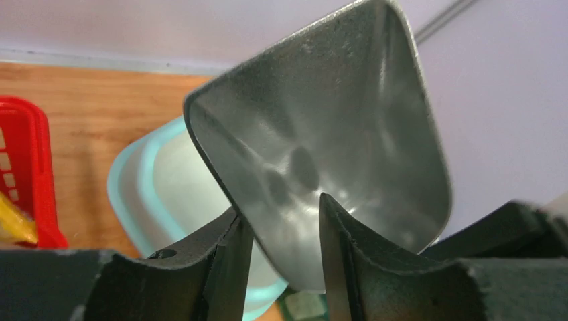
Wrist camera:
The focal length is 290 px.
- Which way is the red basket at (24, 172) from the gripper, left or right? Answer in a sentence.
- With the gripper as reference, the red basket sits to the left.
